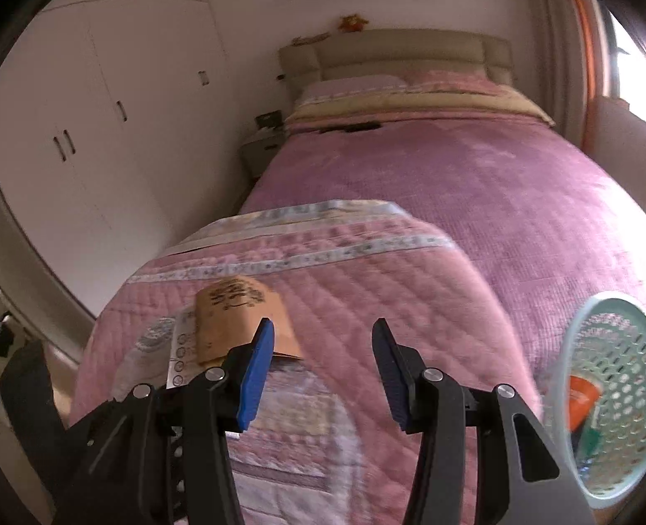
the bed at (x=491, y=194) depth value (cm) ... 60.0
real distance pixel (x=292, y=269) to the bed at (x=491, y=194) (cm) ... 64.7
spatial distance pixel (x=329, y=290) to pixel (x=421, y=429) (cm) ... 18.3
distance from camera to pixel (x=329, y=290) (cm) ... 24.4
depth reading for pixel (x=266, y=55) (cm) ... 156.1
measured depth of pixel (x=421, y=429) (cm) ... 6.5
deeper of pixel (x=292, y=269) and pixel (x=244, y=463) ... pixel (x=292, y=269)
d(pixel (x=287, y=249), pixel (x=403, y=52)) (cm) ... 196.5
